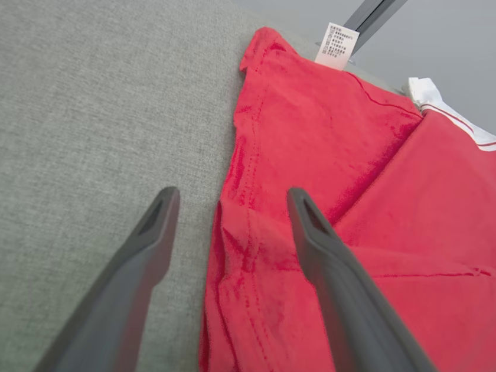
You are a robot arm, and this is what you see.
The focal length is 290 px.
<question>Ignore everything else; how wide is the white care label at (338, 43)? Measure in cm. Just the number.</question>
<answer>2.6</answer>
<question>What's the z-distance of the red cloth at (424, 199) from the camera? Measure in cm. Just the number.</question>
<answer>22.5</answer>
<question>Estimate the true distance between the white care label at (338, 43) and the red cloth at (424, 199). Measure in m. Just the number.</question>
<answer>0.141</answer>
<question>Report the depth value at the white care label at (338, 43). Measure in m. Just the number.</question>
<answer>0.228</answer>
